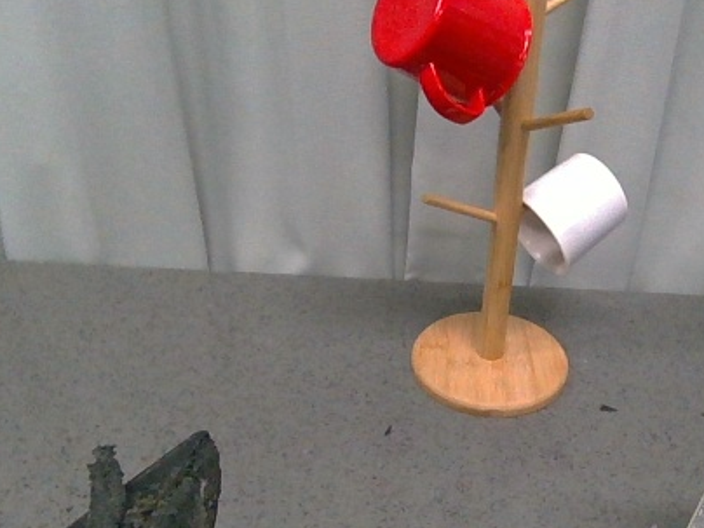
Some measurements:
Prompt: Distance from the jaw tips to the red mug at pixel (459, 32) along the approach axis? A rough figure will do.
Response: Approximately 0.33 metres.

